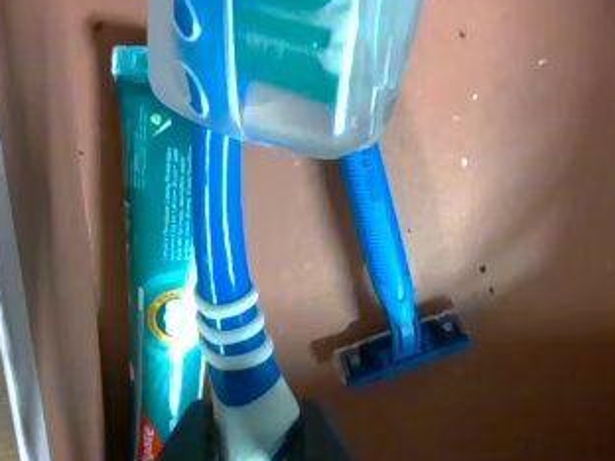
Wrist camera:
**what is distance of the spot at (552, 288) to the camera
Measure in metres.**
0.219 meters

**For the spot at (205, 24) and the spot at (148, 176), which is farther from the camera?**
the spot at (148, 176)

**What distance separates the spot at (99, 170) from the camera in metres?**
0.166 meters

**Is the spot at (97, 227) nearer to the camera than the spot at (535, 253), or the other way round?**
the spot at (97, 227)

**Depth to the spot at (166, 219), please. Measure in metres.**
0.163 meters

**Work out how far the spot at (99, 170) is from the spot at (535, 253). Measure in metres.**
0.138 meters

